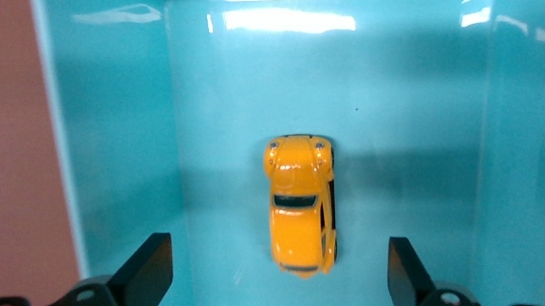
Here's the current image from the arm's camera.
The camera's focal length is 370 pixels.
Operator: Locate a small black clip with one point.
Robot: No small black clip visible.
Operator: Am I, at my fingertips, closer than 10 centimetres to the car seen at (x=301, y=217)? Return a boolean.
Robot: True
